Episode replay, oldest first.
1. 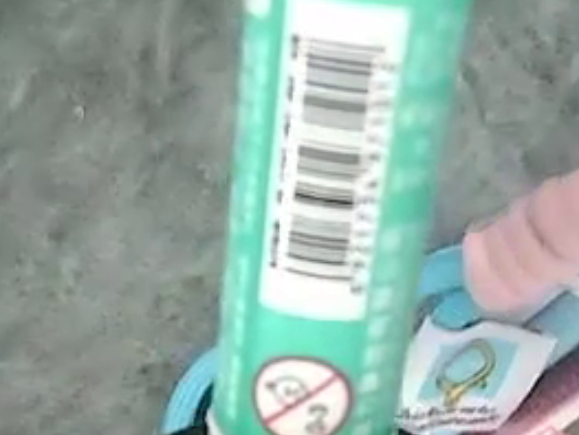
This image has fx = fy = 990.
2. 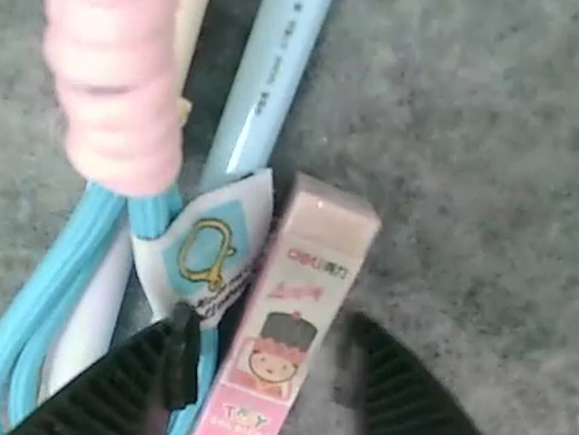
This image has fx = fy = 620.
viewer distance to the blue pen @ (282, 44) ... 10.9 centimeters
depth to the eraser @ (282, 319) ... 12.6 centimeters
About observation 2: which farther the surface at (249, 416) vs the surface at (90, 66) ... the surface at (249, 416)
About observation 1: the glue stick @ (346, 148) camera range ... 9.5 centimeters
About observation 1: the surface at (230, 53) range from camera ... 18.7 centimeters
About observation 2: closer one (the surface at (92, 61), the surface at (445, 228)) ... the surface at (92, 61)
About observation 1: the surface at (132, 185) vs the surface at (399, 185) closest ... the surface at (399, 185)
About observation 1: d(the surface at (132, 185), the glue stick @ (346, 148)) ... 10.8 centimeters
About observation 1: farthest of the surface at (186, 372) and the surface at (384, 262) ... the surface at (186, 372)
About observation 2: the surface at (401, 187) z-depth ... 12.5 centimeters
